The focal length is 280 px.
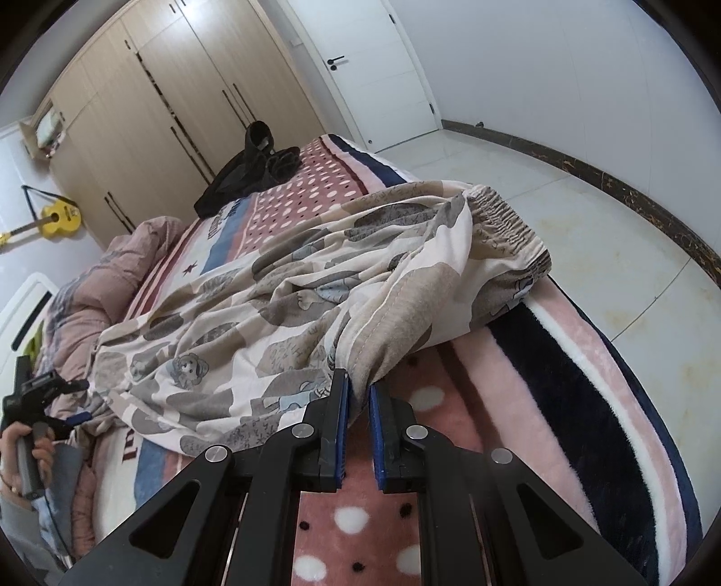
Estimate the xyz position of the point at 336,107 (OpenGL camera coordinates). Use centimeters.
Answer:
(-15.1, 173.0, -194.1)

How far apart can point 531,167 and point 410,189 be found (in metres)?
1.476

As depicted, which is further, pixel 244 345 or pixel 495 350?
pixel 244 345

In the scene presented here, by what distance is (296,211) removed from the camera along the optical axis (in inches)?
18.43

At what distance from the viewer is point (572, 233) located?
0.786 metres

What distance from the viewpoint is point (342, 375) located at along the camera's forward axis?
0.116m

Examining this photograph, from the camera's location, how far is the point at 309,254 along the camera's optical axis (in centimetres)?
30.0

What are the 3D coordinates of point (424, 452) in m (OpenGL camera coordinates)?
(0.020, -0.041, -0.069)

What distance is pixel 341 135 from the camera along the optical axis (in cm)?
213.1

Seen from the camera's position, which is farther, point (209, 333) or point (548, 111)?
point (548, 111)

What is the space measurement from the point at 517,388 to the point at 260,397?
17.5 centimetres

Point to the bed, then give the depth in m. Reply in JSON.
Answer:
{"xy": [563, 406], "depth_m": 0.105}

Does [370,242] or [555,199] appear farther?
[555,199]

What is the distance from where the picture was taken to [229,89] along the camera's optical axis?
49.24 inches

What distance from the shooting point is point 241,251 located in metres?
0.460

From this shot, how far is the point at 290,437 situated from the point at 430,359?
0.359 feet

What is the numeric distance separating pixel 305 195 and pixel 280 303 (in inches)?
13.68

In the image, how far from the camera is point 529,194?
1.038 m
